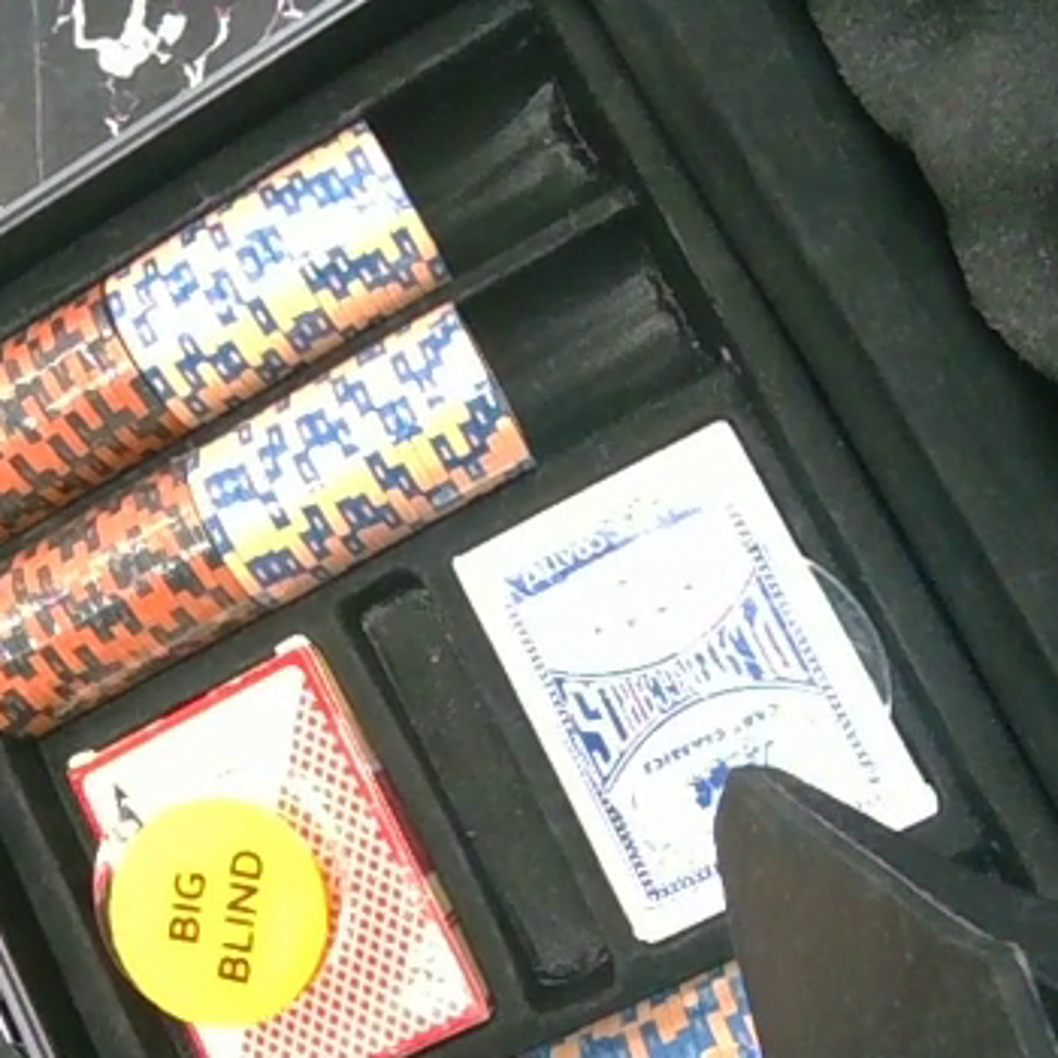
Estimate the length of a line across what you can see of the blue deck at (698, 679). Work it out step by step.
Real size ~ 6.6 cm
Endpoints: (548, 755), (837, 610)
Apparent size = sqrt((837 - 548)**2 + (755 - 610)**2) = 323 px
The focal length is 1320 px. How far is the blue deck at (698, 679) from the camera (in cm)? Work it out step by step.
Depth = focal length * real size / apparent size = 1320 * 6.6 / 323 = 27.0 cm
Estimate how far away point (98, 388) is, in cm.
28.6
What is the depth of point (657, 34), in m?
0.246
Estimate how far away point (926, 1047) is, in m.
0.095
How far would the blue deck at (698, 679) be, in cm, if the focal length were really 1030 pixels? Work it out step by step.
Depth = focal length * real size / apparent size = 1030 * 6.6 / 323 = 21.0 cm
